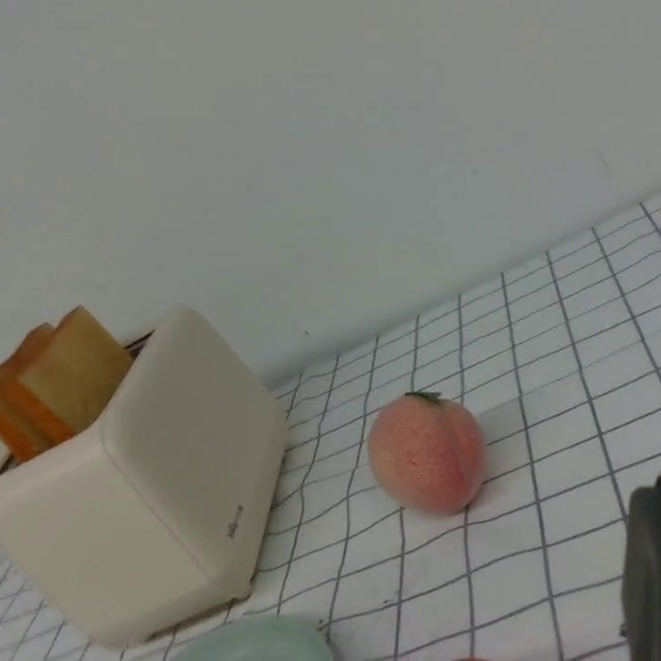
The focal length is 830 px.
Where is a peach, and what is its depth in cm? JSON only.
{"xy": [425, 442], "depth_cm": 49.3}
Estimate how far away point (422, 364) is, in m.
0.738
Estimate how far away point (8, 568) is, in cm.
87.9
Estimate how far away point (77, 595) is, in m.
0.562
